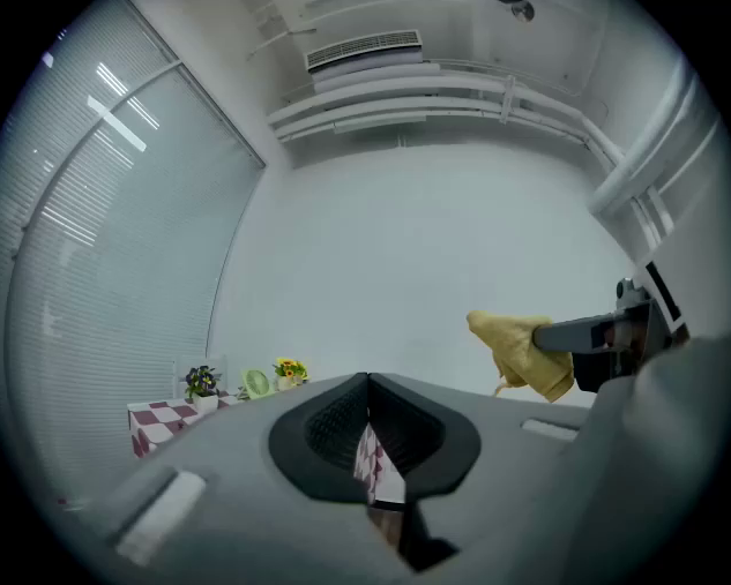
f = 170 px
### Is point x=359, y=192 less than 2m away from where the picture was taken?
yes

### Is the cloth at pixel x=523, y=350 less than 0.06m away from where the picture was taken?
no

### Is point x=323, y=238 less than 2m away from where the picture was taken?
yes

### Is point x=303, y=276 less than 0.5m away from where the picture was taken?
no

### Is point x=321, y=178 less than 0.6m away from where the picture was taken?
no

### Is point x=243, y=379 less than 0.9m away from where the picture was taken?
yes

